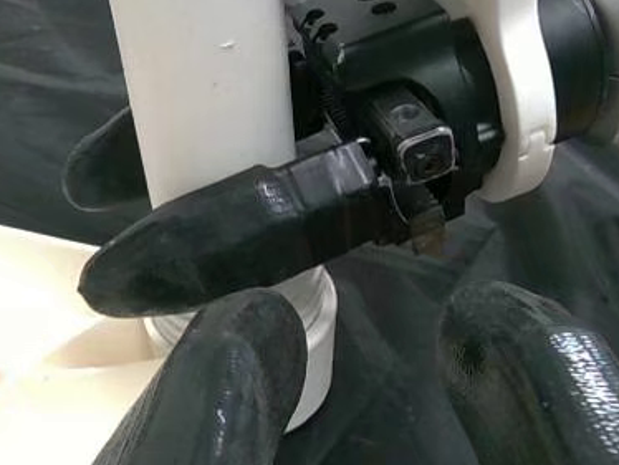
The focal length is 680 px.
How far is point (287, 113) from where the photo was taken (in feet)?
0.527

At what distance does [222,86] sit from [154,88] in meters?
0.015

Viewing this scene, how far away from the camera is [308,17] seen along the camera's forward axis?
0.167 metres

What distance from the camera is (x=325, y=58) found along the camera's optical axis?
0.153 meters

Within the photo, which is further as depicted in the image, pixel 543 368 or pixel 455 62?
pixel 455 62

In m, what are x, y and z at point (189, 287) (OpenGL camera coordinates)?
(-0.025, -0.012, -0.140)

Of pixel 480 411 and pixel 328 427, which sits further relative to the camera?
pixel 328 427

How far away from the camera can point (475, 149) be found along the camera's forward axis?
0.155 metres

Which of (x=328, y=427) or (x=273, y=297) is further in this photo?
(x=328, y=427)

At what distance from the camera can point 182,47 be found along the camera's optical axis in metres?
0.143

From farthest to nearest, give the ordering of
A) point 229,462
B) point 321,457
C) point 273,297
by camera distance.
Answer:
point 321,457 > point 273,297 > point 229,462

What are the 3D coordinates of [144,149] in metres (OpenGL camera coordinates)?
(-0.039, 0.019, -0.161)

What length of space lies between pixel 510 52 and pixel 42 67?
1.097ft

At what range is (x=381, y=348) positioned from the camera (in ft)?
0.741

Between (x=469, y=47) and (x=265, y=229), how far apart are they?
0.204ft

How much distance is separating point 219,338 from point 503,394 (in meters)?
0.033

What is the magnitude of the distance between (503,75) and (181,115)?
0.236ft

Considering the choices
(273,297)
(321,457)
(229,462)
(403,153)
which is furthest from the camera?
(321,457)

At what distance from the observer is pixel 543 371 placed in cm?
6.8

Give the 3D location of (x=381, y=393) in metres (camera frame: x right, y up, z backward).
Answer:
(0.023, -0.052, -0.211)

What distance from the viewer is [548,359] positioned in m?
0.069

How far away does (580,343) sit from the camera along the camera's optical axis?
0.071 meters

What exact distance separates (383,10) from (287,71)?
2.8 cm
